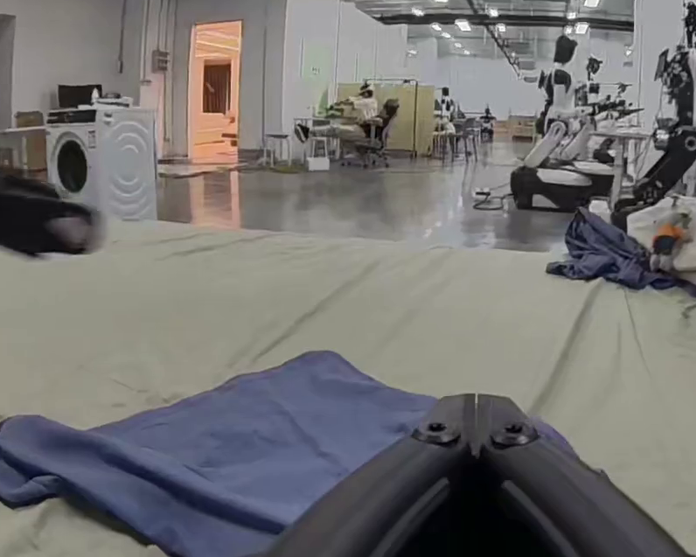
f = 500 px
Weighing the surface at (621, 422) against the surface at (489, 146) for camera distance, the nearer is the surface at (621, 422).
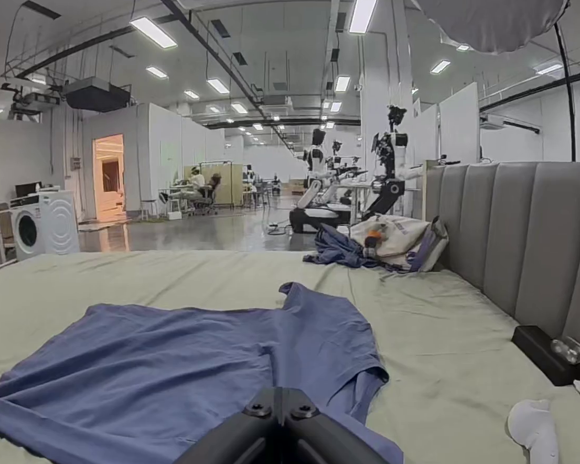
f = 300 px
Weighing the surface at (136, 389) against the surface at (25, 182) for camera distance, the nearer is the surface at (136, 389).
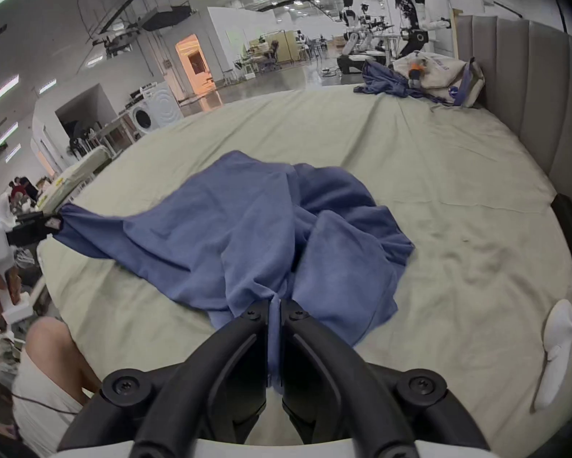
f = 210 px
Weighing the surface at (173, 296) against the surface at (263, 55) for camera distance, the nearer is the surface at (173, 296).
